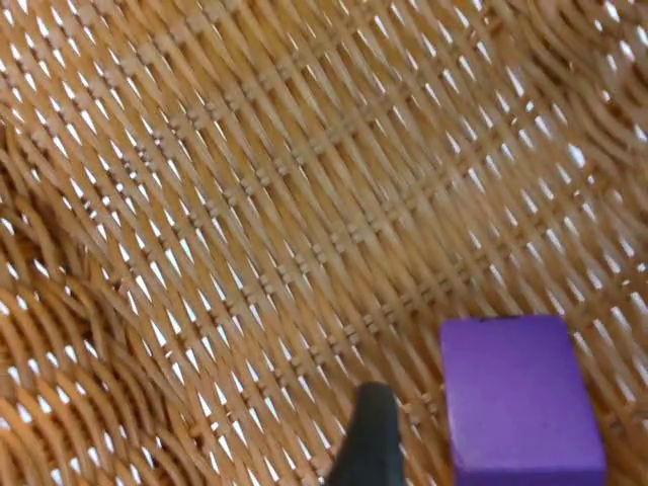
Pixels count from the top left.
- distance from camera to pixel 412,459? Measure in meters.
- 0.195 meters
